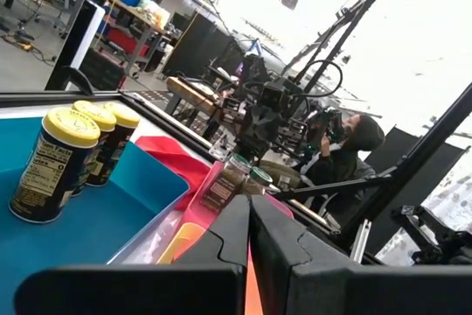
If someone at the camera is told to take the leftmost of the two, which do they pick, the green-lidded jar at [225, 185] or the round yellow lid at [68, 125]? the round yellow lid
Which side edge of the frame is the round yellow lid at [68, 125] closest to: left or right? left
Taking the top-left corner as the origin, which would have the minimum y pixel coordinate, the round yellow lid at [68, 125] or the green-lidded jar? the round yellow lid
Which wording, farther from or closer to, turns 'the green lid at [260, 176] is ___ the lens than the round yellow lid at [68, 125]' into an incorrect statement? closer to
